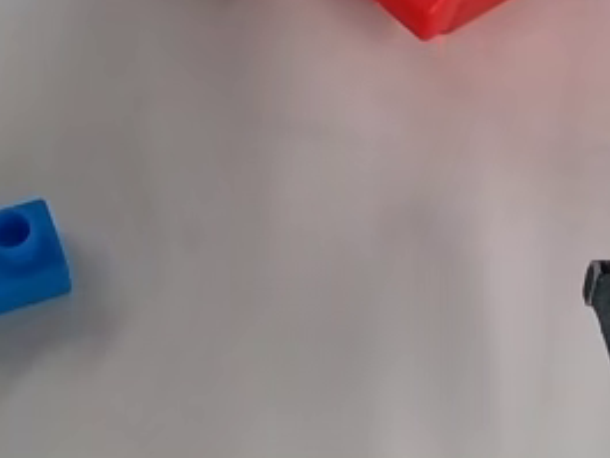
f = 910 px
Input: From where this photo was taken, how far away is pixel (477, 403) in centimetres? No need to be exact.
Output: 16
Input: If you measured from the camera, would pixel (95, 339) or pixel (590, 139) be closer?
Output: pixel (95, 339)
Input: what's the real distance pixel (528, 229) to pixel (95, 339)
[centimetres] No need to be exact.
Output: 8
Input: Distance, pixel (477, 403) to pixel (438, 153) in centimetres? No need to be exact.
Output: 5
Input: How much is the distance from pixel (26, 28) to pixel (70, 392) in centimetres? No need to be exact.
Output: 8
Input: Hey, which is nearer the camera, pixel (26, 28) or pixel (70, 392)?
Output: pixel (70, 392)
Input: What depth would a depth sensor at the camera report for pixel (438, 153) in centimetres? No need to be exact.
Output: 19
